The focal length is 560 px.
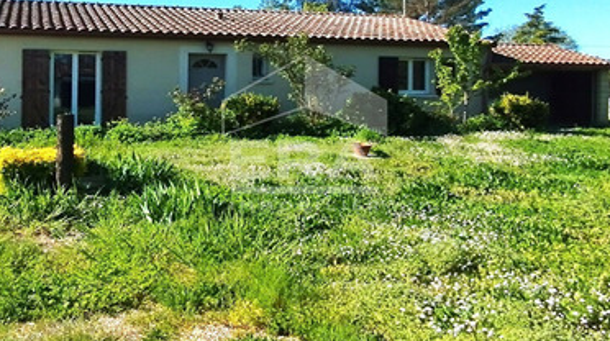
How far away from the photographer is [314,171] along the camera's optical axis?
907 cm

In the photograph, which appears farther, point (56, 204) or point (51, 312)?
point (56, 204)

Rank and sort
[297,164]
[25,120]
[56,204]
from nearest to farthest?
[56,204]
[297,164]
[25,120]

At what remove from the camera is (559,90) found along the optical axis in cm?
2196

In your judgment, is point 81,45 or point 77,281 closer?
point 77,281

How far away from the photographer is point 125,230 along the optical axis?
557 centimetres

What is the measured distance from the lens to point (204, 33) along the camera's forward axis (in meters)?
15.2

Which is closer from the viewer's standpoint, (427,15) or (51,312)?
(51,312)

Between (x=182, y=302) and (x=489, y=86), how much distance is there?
14216mm

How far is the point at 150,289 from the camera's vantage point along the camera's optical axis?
172 inches

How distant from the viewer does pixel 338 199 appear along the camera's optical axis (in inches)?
279

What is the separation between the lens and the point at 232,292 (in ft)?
14.2

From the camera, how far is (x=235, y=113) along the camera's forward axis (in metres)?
14.1

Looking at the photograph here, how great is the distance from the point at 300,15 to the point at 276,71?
629 cm

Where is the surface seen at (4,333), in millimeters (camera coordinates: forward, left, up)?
(3643, 1903, -1025)

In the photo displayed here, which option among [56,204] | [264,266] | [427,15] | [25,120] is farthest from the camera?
[427,15]

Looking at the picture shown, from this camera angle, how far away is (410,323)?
376cm

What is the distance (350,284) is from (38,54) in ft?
41.7

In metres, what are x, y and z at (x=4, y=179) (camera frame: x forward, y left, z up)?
(6.79, 3.61, -0.10)

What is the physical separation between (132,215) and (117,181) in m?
1.43

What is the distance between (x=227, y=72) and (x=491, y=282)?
12507 millimetres

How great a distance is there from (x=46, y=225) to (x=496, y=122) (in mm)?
14350

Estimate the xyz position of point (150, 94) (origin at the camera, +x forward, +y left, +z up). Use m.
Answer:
(15.20, 4.21, 2.09)
